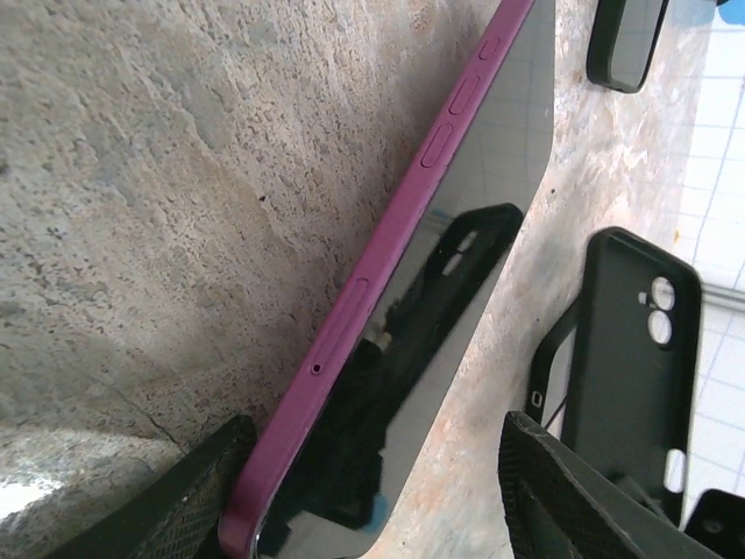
<question>In the frame, is the black phone case at (630, 393) to the right or to the left of the purple phone at (321, 480)?
a. left
b. right</question>
<answer>b</answer>
<question>The purple phone at (321, 480) stays put while the black phone case at (630, 393) is moved to it. Is that move closer to the camera or farther from the camera?
a. farther
b. closer</question>
<answer>b</answer>
